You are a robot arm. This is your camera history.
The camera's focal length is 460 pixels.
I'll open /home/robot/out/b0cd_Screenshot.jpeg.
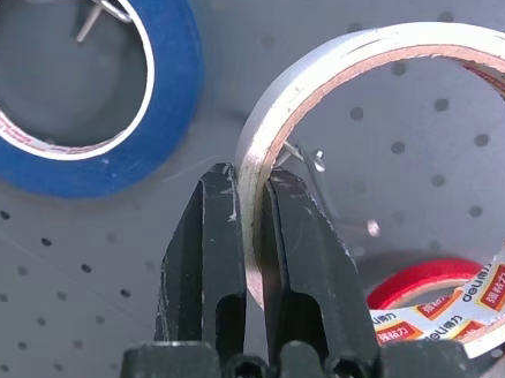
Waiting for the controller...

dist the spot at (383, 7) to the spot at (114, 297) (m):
0.19
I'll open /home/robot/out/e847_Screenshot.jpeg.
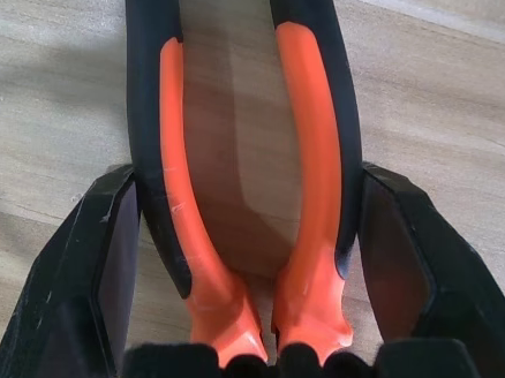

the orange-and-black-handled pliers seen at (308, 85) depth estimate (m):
0.10
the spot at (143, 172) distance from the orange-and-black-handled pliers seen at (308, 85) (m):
0.04
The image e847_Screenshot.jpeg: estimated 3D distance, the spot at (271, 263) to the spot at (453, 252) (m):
0.05
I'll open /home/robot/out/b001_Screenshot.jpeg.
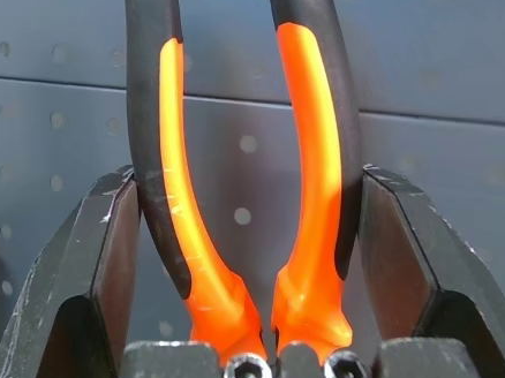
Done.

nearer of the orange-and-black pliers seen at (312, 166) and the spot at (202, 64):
orange-and-black pliers seen at (312, 166)
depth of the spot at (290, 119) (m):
0.15
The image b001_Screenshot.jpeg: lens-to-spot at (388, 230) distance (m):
0.11
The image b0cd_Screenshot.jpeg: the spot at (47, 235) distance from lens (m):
0.23
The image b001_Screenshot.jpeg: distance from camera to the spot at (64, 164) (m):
0.18
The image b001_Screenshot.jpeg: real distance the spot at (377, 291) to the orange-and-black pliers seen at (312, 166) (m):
0.03
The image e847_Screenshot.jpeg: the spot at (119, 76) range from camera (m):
0.11
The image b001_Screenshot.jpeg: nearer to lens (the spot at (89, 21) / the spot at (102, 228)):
spot at (102, 228)
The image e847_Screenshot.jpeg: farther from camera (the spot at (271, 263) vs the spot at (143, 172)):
spot at (271, 263)
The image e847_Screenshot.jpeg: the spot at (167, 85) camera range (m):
0.10
